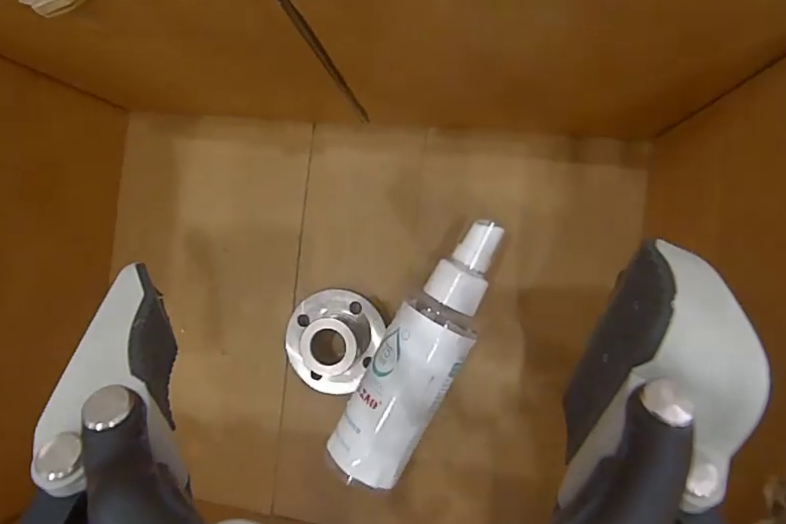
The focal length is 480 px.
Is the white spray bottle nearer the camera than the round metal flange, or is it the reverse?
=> the white spray bottle
